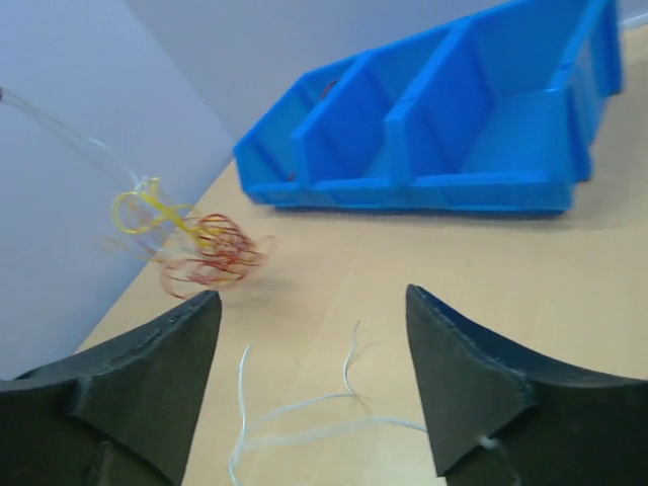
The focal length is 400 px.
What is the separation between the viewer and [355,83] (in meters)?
0.549

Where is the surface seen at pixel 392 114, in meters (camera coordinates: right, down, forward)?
(0.065, -0.129, 0.394)

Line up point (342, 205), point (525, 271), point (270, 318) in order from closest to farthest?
1. point (525, 271)
2. point (270, 318)
3. point (342, 205)

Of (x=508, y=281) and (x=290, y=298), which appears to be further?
(x=290, y=298)

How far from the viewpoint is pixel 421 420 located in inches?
11.42

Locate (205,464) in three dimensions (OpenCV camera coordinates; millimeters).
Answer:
(-113, 203, 369)

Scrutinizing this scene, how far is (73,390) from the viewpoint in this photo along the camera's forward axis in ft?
0.210

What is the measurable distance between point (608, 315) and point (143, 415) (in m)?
0.297

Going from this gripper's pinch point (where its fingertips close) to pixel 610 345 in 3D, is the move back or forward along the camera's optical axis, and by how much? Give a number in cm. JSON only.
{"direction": "forward", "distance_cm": 10.8}

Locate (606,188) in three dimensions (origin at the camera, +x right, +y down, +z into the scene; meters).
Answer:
(0.241, -0.049, 0.340)

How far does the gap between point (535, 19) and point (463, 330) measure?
46.5cm

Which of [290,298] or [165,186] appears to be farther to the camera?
[165,186]

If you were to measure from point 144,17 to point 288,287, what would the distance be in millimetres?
718

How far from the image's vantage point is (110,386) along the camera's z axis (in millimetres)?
75

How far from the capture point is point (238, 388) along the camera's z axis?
414 mm

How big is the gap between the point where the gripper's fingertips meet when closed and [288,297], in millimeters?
331

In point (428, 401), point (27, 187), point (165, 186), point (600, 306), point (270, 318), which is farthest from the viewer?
point (165, 186)

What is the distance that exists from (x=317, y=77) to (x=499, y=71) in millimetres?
298

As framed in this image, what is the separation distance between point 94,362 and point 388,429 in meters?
0.264

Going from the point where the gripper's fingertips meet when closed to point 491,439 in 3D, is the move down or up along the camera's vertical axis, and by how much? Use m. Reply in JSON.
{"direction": "down", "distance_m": 0.017}

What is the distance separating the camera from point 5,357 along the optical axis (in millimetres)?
657

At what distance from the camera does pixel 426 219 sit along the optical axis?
0.437 meters

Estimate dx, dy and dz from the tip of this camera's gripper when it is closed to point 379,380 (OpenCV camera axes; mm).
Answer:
(49, 92, 183)

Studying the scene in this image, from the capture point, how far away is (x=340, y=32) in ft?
2.246

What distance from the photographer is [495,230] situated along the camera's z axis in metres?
0.375

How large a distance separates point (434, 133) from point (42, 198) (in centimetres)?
68.2

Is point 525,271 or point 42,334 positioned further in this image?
point 42,334
